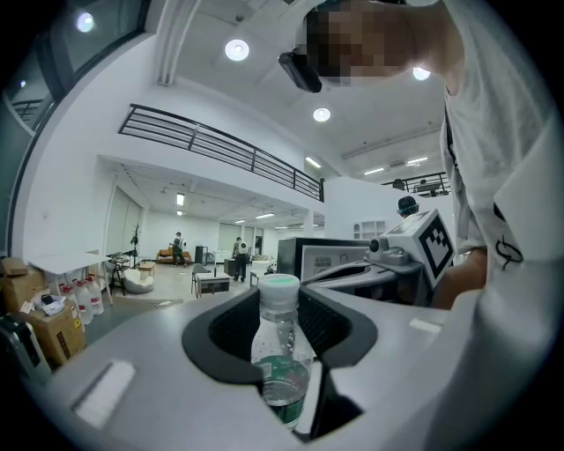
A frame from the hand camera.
From this vantage point, how far off is the pale green cap at (279, 294)?
A. 0.3 feet
B. 0.2 feet
Answer: A.
From this vantage point, how far off is point (287, 156)?
A. 7.0 feet
B. 14.1 feet
Answer: B.
From this vantage point, how far off is point (177, 151)?
A. 6.4 feet
B. 19.6 feet
C. 11.2 feet
Answer: A.
From this vantage point, how far off is point (373, 223)?
A. 11.4 feet
B. 7.5 feet
Answer: A.
From this vantage point, how far off is point (203, 244)?
A. 20.8 feet
B. 10.0 feet
Answer: A.
From this vantage point, how far off is point (293, 172)?
A. 6.8 feet
B. 14.0 feet
C. 28.9 feet
D. 3.3 feet
Answer: B.
Okay, point (382, 298) versus point (236, 233): which one's closer to the camera?
A. point (236, 233)
B. point (382, 298)
Answer: B.
How far is the pale green cap at (279, 294) from point (177, 151)?
A. 6.3 feet
B. 9.8 feet
Answer: B.
